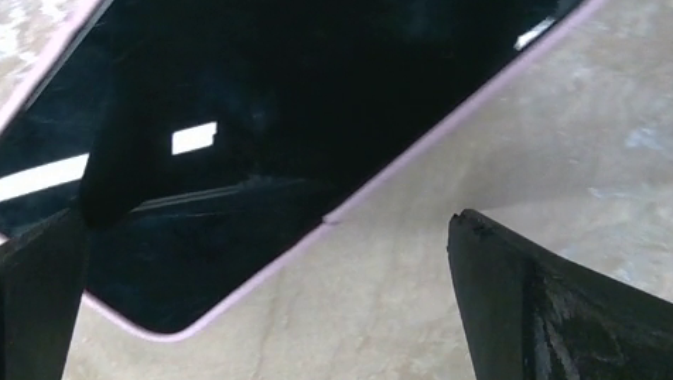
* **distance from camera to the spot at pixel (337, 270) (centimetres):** 17
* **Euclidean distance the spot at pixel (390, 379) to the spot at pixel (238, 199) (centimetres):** 8
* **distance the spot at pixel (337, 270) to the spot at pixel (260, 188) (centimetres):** 3
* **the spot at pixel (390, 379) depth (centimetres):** 19
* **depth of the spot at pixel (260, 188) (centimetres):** 15
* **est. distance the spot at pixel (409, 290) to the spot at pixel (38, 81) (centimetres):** 11
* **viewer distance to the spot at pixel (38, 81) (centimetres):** 14
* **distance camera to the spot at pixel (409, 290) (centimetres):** 18
